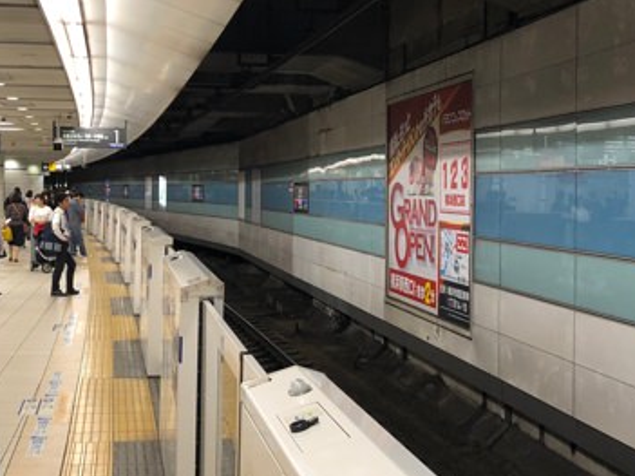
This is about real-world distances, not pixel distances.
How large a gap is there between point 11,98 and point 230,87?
13.4ft

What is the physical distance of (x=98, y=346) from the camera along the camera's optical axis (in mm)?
10690

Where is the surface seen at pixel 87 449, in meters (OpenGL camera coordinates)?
(-1.51, -1.39, -6.52)

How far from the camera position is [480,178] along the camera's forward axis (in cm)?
928

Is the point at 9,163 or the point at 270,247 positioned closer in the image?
the point at 270,247

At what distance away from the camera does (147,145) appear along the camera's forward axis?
128 feet

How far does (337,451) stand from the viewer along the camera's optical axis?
6.23 ft

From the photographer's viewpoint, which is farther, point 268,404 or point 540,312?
point 540,312

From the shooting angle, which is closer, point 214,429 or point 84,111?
point 214,429

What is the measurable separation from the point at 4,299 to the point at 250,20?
18.2ft

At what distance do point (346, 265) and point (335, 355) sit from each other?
1.61 m

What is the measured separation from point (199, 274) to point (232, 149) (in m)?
23.1

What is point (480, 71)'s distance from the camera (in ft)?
30.6

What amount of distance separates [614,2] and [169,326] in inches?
146

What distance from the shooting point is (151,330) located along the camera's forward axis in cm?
845

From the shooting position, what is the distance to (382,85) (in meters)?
12.8

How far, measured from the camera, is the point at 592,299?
710cm

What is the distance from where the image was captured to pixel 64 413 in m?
7.54

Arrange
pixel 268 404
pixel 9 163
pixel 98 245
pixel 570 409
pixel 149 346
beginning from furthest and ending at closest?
1. pixel 9 163
2. pixel 98 245
3. pixel 149 346
4. pixel 570 409
5. pixel 268 404

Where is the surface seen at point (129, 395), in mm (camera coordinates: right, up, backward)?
(-1559, -1305, -8228)

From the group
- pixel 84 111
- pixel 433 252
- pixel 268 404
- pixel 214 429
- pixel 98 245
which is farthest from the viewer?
pixel 98 245

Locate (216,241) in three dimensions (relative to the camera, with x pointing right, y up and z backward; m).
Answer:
(-3.00, -0.11, -29.66)

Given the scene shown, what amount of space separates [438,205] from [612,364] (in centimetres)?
386
